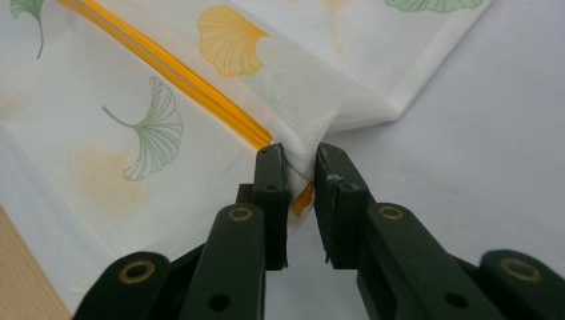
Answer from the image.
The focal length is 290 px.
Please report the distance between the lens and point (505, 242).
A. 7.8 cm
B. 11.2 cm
B.
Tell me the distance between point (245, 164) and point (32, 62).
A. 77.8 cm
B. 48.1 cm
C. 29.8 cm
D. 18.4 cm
D.
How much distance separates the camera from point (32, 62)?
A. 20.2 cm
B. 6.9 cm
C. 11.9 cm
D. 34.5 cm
A.
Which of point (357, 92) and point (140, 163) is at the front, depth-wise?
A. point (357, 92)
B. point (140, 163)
A.
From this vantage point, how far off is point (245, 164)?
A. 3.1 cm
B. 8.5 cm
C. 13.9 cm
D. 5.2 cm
C.
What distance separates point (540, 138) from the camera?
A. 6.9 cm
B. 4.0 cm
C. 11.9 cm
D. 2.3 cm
C.
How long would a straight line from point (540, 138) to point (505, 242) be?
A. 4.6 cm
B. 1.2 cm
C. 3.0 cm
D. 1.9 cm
A.
